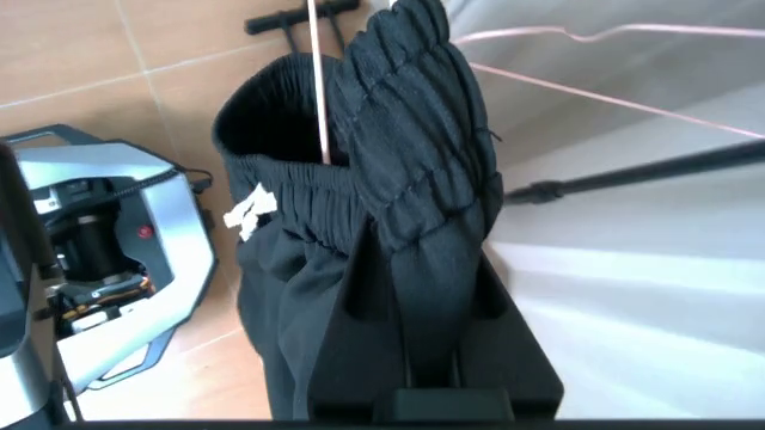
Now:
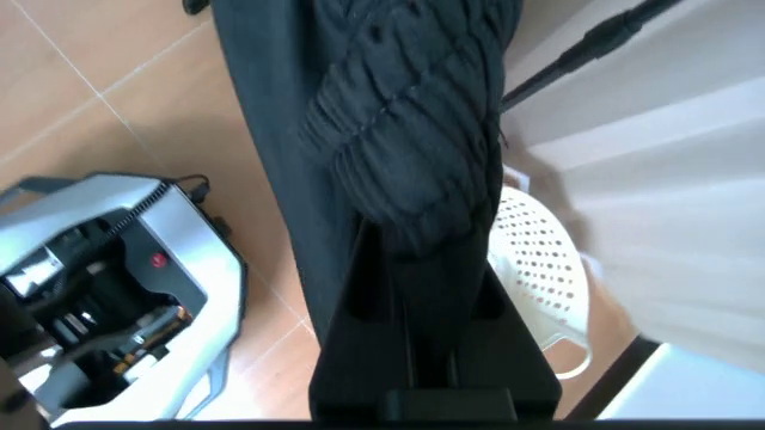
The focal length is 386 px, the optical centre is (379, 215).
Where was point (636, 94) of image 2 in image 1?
[580, 230]
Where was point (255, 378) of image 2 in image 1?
[186, 363]
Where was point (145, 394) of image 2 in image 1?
[85, 347]
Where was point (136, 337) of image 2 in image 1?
[95, 292]
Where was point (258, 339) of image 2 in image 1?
[202, 330]
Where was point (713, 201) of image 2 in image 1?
[617, 336]
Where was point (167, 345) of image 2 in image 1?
[121, 308]
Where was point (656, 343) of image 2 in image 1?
out of view
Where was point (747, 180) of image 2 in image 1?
[641, 328]
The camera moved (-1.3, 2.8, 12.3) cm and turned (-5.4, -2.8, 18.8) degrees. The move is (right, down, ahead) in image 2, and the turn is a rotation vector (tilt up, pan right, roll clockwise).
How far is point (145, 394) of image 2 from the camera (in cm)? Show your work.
In image 1: (85, 347)
Lens distortion: small
With the camera's turn undone = (85, 347) rotated by (5.4, 2.8, -18.8) degrees = (171, 383)
Parallax in x = 171 − 145 = 26 px
Pixels from centre = 171 − 379 = -208 px
Depth = (focal length × move right − pixels from centre × move ahead) / parallax = (386 × (-1.3) − (-208) × 12.3) / 26 = (-501.8 − (-2558.4)) / 26 = 2056.6 / 26 = 79.1 cm
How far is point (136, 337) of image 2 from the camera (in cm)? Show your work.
In image 1: (95, 292)
Lens distortion: small
With the camera's turn undone = (95, 292) rotated by (5.4, 2.8, -18.8) degrees = (161, 333)
Parallax in x = 161 − 136 = 25 px
Pixels from centre = 161 − 379 = -218 px
Depth = (focal length × move right − pixels from centre × move ahead) / parallax = (386 × (-1.3) − (-218) × 12.3) / 25 = (-501.8 − (-2681.4)) / 25 = 2179.6 / 25 = 87.2 cm
